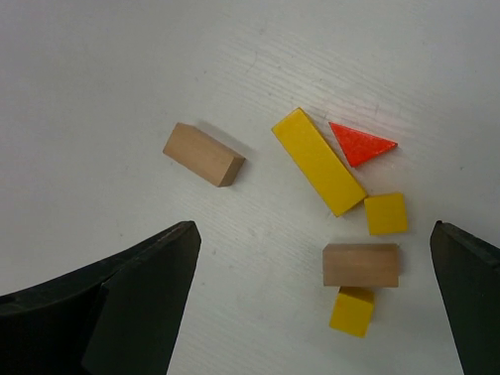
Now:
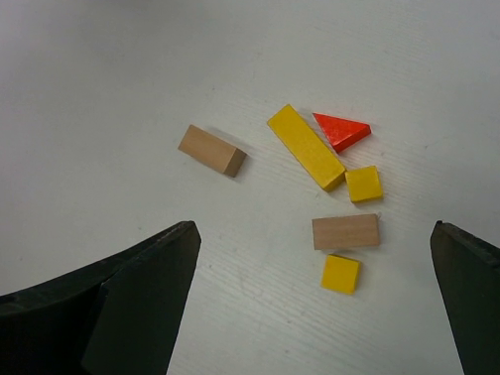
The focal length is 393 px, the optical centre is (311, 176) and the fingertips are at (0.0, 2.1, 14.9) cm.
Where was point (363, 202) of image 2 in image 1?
[384, 234]
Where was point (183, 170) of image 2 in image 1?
[168, 175]
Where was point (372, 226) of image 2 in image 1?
[392, 264]
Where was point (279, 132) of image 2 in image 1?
[286, 143]
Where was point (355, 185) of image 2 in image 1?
[376, 213]
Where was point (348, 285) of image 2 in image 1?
[361, 328]
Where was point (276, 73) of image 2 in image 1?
[283, 60]
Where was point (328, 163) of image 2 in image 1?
[345, 186]
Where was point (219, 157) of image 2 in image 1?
[213, 166]
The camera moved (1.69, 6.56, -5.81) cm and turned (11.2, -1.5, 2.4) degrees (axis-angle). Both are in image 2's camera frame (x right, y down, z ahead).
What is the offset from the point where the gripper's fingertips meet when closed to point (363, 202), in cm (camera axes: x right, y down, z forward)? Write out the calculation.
Same point in image 1: (384, 234)
Lens distortion: small
Corrected for the turn = (384, 234) rotated by (-11.2, 1.5, -2.4) degrees = (403, 313)
Shift in y = 313 - 202 = 111 px
Pixels from centre = 313 - 176 = 137 px
Depth = (focal length * move down - pixels from centre * move ahead) / shift = (393 * 6.56 - 137 * (-5.81)) / 111 = (2578.08 - (-795.97)) / 111 = 3374.05 / 111 = 30.4 cm
Right of the camera = (x - centre x) * depth / focal length = (363 - 311) * 30.4 / 393 = 4.0 cm
Down from the camera = (y - centre y) * depth / focal length = (202 - 176) * 30.4 / 393 = 2.0 cm
Offset = (right, down, depth) - fingertips = (4.0, 2.0, 30.4) - (0.0, 2.1, 14.9) = (4.0, -0.1, 15.5) cm
Between the fingers? no
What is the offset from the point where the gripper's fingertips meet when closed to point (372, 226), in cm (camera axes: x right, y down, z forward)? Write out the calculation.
Same point in image 1: (392, 264)
Lens distortion: small
Corrected for the turn = (392, 264) rotated by (-11.2, 1.5, -2.4) degrees = (414, 346)
Shift in y = 346 - 226 = 120 px
Pixels from centre = 346 - 176 = 170 px
Depth = (focal length * move down - pixels from centre * move ahead) / shift = (393 * 6.56 - 170 * (-5.81)) / 120 = (2578.08 - (-987.7)) / 120 = 3565.78 / 120 = 29.7 cm
Right of the camera = (x - centre x) * depth / focal length = (372 - 311) * 29.7 / 393 = 4.6 cm
Down from the camera = (y - centre y) * depth / focal length = (226 - 176) * 29.7 / 393 = 3.8 cm
Offset = (right, down, depth) - fingertips = (4.6, 3.8, 29.7) - (0.0, 2.1, 14.9) = (4.6, 1.7, 14.8) cm
Between the fingers? no
